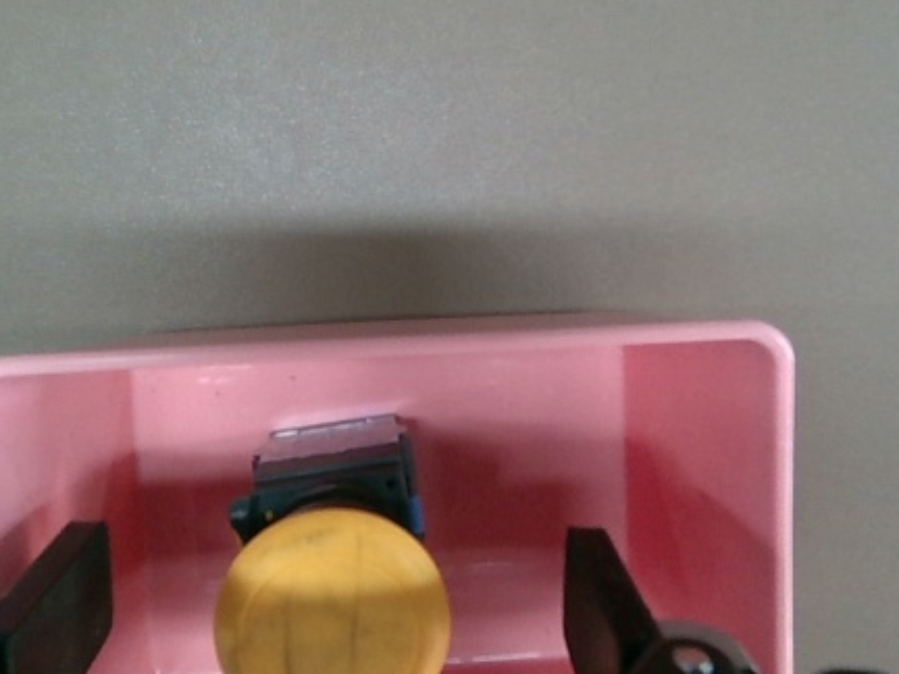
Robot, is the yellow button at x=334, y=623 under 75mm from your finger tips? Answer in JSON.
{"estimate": true}
